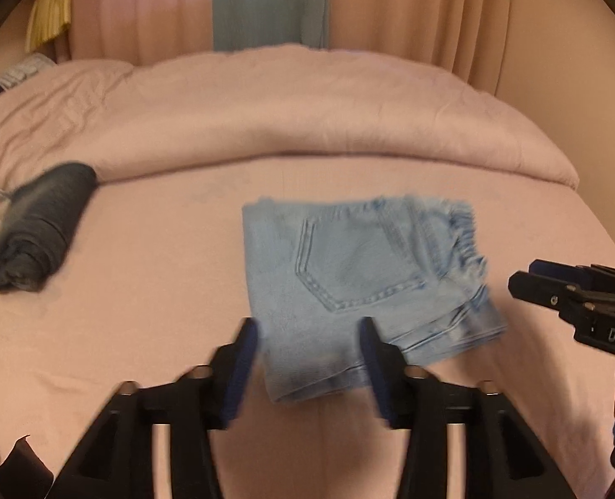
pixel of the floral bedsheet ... not found
pink bed sheet position in the image ... 145,305
